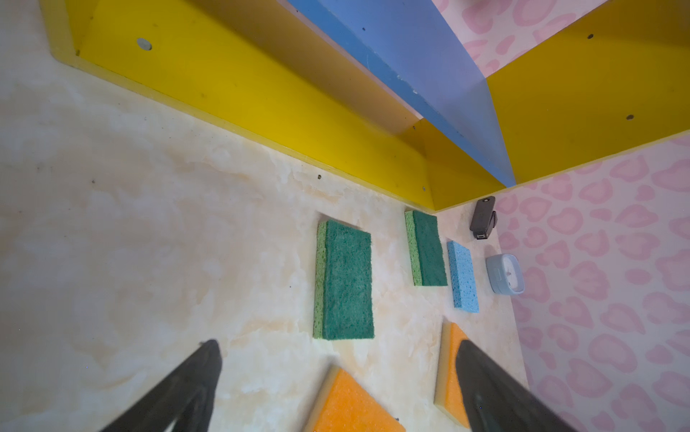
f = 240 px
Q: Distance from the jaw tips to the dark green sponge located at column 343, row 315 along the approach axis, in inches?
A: Estimated 4.7 in.
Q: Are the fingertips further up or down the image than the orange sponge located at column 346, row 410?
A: The fingertips are further up in the image.
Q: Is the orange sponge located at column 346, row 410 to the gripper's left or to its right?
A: Easy: right.
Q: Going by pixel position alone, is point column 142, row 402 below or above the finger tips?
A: In the picture, point column 142, row 402 is below the finger tips.
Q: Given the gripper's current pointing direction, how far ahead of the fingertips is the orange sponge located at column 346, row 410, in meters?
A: Around 0.063 m to go.
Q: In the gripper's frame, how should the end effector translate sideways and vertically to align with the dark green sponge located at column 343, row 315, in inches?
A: It's 0.4 in to the right and 4.4 in down.
